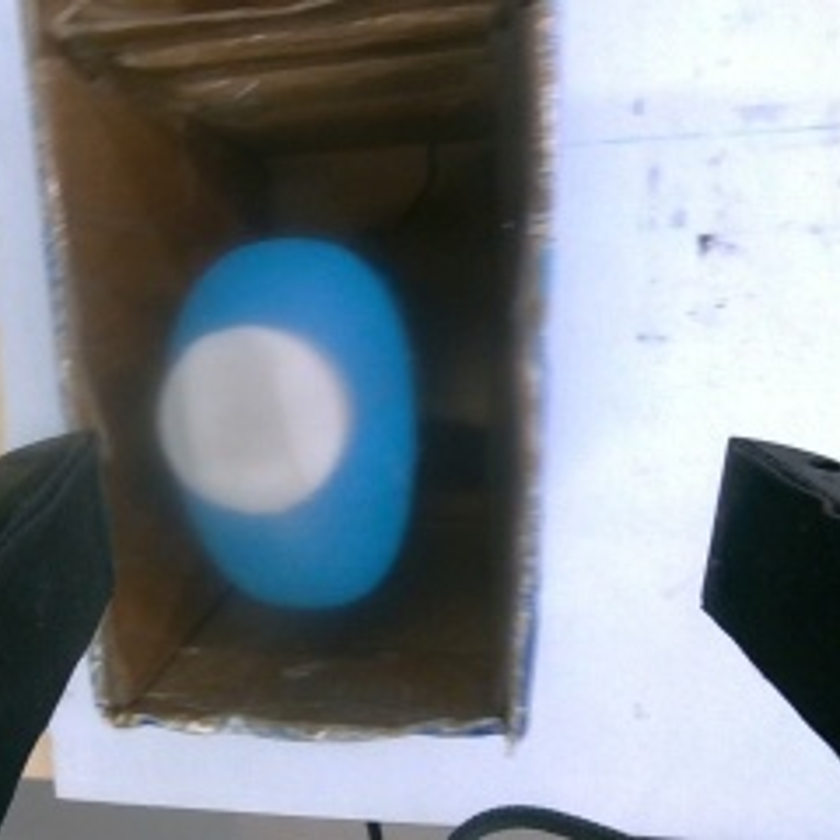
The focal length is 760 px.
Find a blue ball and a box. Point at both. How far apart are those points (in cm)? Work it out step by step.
Blue ball: pixel (288, 393), depth ≈ 13.0 cm
Box: pixel (250, 120), depth ≈ 24.2 cm
Offset across the image ≈ 9.3 cm
Depth offset = 24.2 − 13.0 = 11.2 cm
Distance = √(offset across the image² + depth offset²) = √(9.3² + 11.2²) = 14.6 cm
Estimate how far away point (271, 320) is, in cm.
13.4
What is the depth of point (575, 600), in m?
0.322
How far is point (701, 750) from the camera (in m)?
0.325
